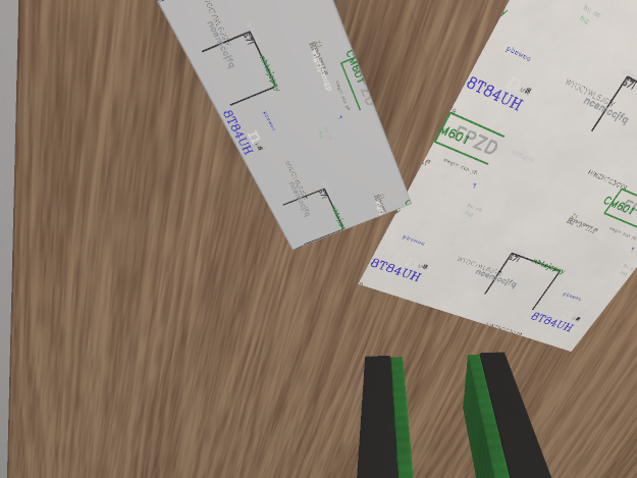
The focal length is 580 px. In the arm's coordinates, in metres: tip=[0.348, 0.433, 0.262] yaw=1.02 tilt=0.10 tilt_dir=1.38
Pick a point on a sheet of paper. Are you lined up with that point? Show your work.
Sheet of paper: at (578, 151)
Where the gripper would land: (354, 98)
Offset right in the picture ≈ 0.168 m
Offset up in the picture ≈ -0.074 m
Picture right, in the arm's axes = (cos(yaw), sin(yaw)) = (cos(1.02), sin(1.02)) = (0.523, 0.852)
Picture up, in the arm's axes = (-sin(yaw), cos(yaw)) = (-0.852, 0.523)
Move = offset right × picture right + offset up × picture up = 0.168 × (0.523, 0.852) + (-0.074) × (-0.852, 0.523) = (0.151, 0.104) m
New position = tip + move = (0.348, 0.433) + (0.151, 0.104) = (0.499, 0.537) m
Distance to move = √(0.151² + 0.104²) = 0.183 m
Lined up (within 0.02 m)? 0.183 ≥ 0.02, so no
